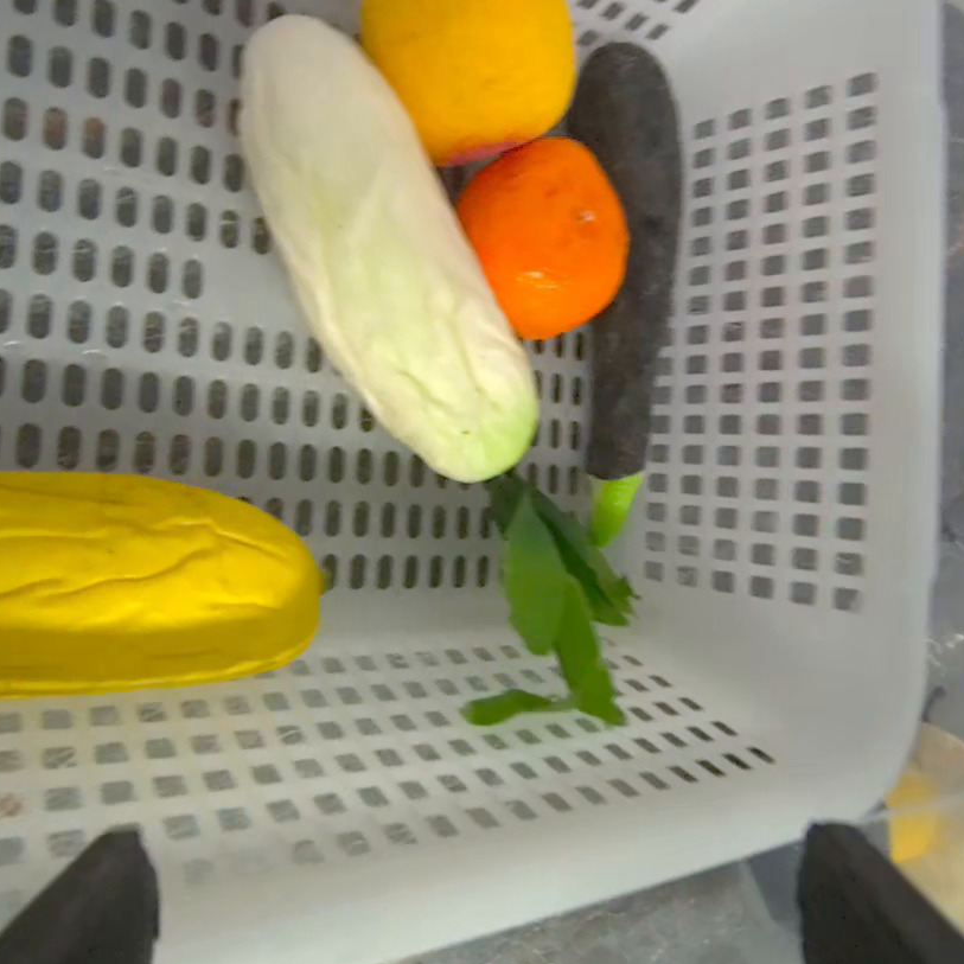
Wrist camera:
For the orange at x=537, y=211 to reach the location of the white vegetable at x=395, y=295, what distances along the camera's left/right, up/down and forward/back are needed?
Left 4.1 centimeters, down 2.7 centimeters, back 2.4 centimeters.
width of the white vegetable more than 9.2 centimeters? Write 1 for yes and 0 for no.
0
